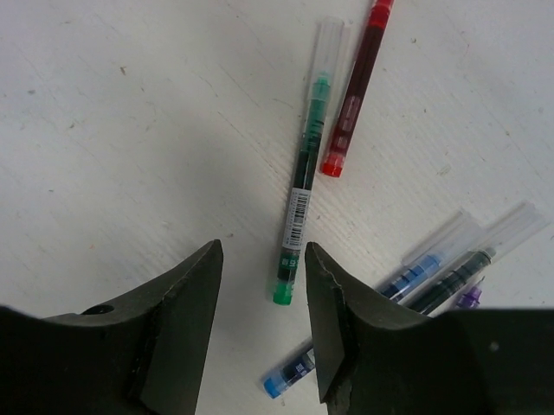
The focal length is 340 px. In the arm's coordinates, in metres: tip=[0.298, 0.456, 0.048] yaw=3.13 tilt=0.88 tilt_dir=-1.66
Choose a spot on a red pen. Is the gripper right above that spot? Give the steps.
Red pen: pixel (353, 95)
Going straight down, the gripper lands at: (260, 244)
Offset right in the image ≈ 0.045 m
Offset up in the image ≈ 0.075 m
Image right, in the arm's axes = (cos(yaw), sin(yaw)) = (cos(3.13), sin(3.13)) = (-1.000, 0.012)
Image up, in the arm's axes = (-sin(yaw), cos(yaw)) = (-0.012, -1.000)
Move = offset right · image right + offset up · image up = 0.045 · (-1.000, 0.012) + 0.075 · (-0.012, -1.000) = (-0.046, -0.074) m
Goal = tip + move = (0.298, 0.456) + (-0.046, -0.074) = (0.252, 0.382) m
Distance to move = √((-0.046)² + (-0.074)²) = 0.087 m
Lined up (within 0.02 m)? 0.087 ≥ 0.02, so no
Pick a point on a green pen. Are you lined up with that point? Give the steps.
Green pen: pixel (299, 215)
Going straight down, the gripper lands at: (260, 244)
Offset right in the image ≈ 0.019 m
Offset up in the image ≈ 0.015 m
Image right, in the arm's axes = (cos(yaw), sin(yaw)) = (cos(3.13), sin(3.13)) = (-1.000, 0.012)
Image up, in the arm's axes = (-sin(yaw), cos(yaw)) = (-0.012, -1.000)
Move = offset right · image right + offset up · image up = 0.019 · (-1.000, 0.012) + 0.015 · (-0.012, -1.000) = (-0.019, -0.015) m
Goal = tip + move = (0.298, 0.456) + (-0.019, -0.015) = (0.279, 0.441) m
Distance to move = √((-0.019)² + (-0.015)²) = 0.024 m
Lined up (within 0.02 m)? 0.024 ≥ 0.02, so no
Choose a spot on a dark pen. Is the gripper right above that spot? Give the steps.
Dark pen: pixel (459, 272)
Going straight down, the gripper lands at: (260, 244)
Offset right in the image ≈ 0.107 m
Offset up in the image ≈ -0.016 m
Image right, in the arm's axes = (cos(yaw), sin(yaw)) = (cos(3.13), sin(3.13)) = (-1.000, 0.012)
Image up, in the arm's axes = (-sin(yaw), cos(yaw)) = (-0.012, -1.000)
Move = offset right · image right + offset up · image up = 0.107 · (-1.000, 0.012) + (-0.016) · (-0.012, -1.000) = (-0.107, 0.017) m
Goal = tip + move = (0.298, 0.456) + (-0.107, 0.017) = (0.191, 0.473) m
Distance to move = √((-0.107)² + 0.017²) = 0.108 m
Lined up (within 0.02 m)? 0.108 ≥ 0.02, so no
